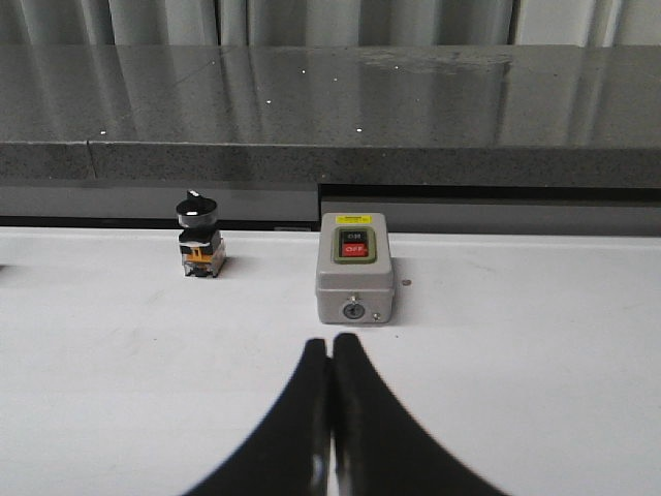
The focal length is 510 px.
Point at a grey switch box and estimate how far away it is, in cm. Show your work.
Location: (354, 266)
Opposite edges: (317, 268), (391, 268)
Size in the image = 391 − 317 = 74 px
Actual size ≈ 5.5 cm
Distance = focal length × actual size ÷ size in the image = 510 × 5.5 ÷ 74 = 37.9 cm
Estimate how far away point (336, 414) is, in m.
0.087
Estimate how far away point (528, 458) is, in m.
0.290
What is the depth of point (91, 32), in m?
1.061
